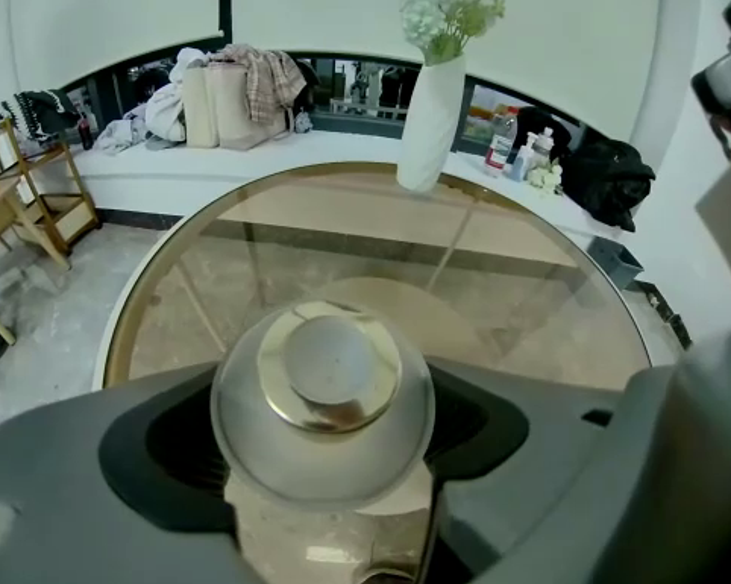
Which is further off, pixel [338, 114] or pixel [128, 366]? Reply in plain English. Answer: Pixel [338, 114] lies farther out.
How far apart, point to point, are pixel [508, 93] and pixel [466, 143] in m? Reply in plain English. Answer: 0.257 meters or so.
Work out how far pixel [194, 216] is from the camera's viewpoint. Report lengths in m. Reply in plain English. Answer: 0.207 meters, roughly.
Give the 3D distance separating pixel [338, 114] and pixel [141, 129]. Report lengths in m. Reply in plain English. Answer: Around 0.841 meters.
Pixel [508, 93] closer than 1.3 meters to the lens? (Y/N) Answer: Y
